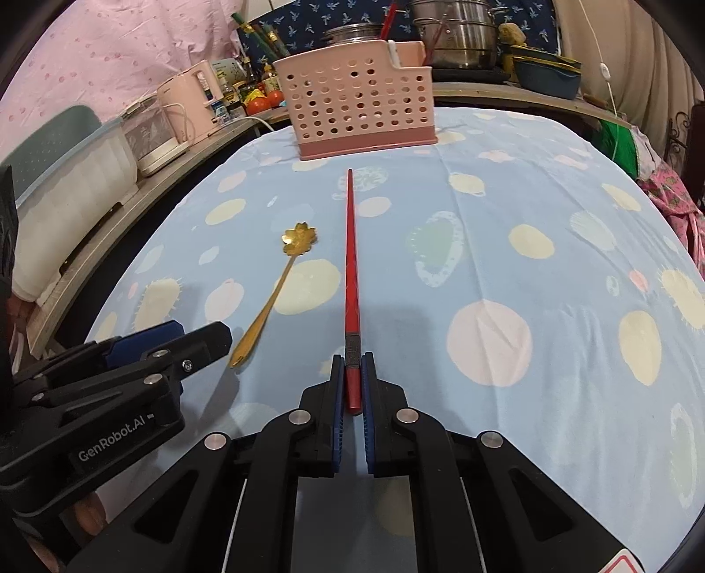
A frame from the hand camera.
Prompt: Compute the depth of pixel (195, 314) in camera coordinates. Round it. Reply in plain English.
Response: Around 18 centimetres.

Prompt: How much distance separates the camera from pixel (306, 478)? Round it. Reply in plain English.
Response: Pixel (306, 478) sits about 10 centimetres away.

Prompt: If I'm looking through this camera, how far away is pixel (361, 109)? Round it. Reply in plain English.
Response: Depth: 27 centimetres.

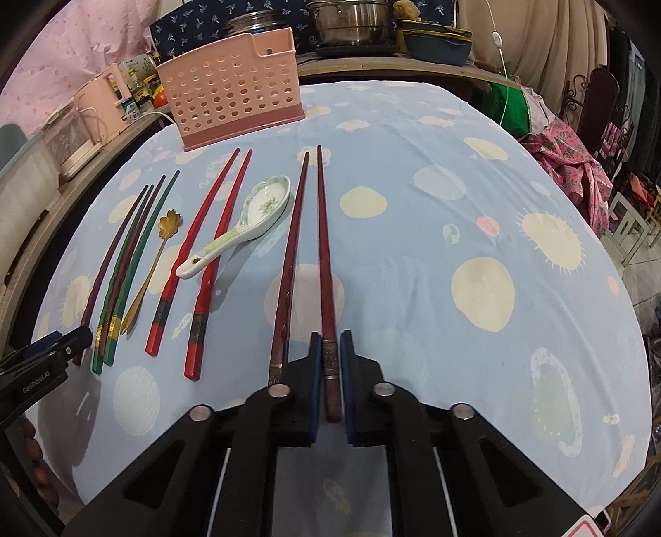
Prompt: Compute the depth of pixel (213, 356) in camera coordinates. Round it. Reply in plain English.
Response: Around 13 centimetres.

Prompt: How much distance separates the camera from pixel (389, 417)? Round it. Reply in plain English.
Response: Pixel (389, 417) sits about 7 centimetres away.

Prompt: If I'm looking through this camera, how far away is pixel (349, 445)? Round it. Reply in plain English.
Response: Depth: 10 centimetres.

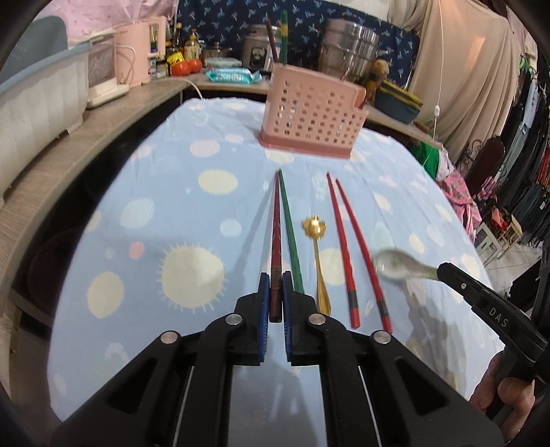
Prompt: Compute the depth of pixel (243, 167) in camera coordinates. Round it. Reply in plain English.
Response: Around 30 centimetres.

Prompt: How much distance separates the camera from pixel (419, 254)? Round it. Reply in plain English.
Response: Pixel (419, 254) sits about 26 centimetres away.

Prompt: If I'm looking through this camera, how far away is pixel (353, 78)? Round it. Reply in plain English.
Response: Depth: 74 centimetres.

